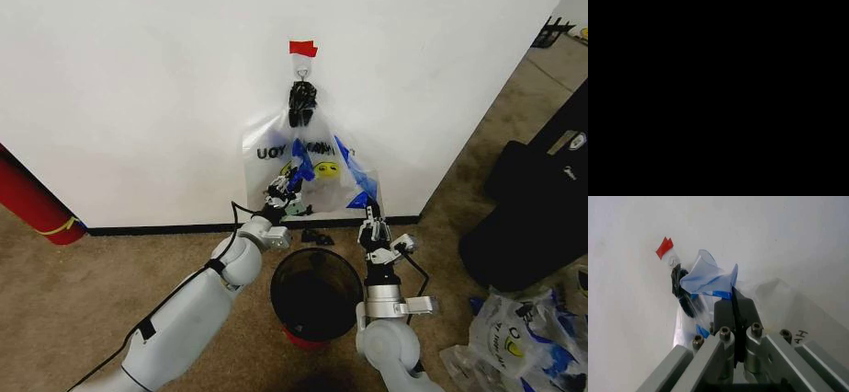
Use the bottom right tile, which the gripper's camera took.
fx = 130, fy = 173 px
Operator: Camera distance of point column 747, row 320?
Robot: Point column 747, row 320 sits about 0.100 meters away.
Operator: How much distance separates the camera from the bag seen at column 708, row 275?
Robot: It's roughly 0.160 meters from the lens.
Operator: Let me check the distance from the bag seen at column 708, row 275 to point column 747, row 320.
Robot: 0.076 meters
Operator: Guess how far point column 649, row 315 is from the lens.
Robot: Looks like 0.444 meters.
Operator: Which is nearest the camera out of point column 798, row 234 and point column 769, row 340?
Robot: It looks like point column 769, row 340 is nearer.
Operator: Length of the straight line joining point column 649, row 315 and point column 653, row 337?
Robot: It's about 0.058 meters.
